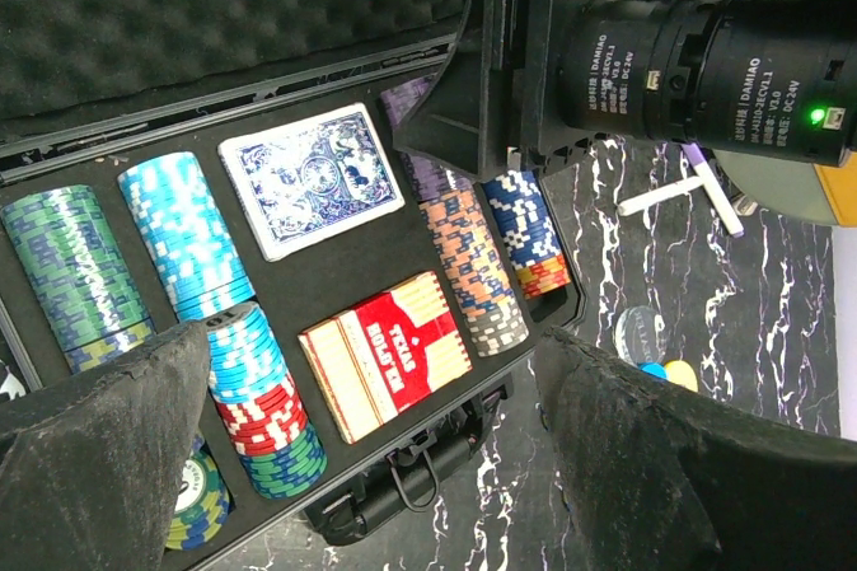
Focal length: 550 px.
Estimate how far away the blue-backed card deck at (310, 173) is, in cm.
30.0
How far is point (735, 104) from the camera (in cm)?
19.2
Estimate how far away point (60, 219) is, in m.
0.238
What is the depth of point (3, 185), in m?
0.240
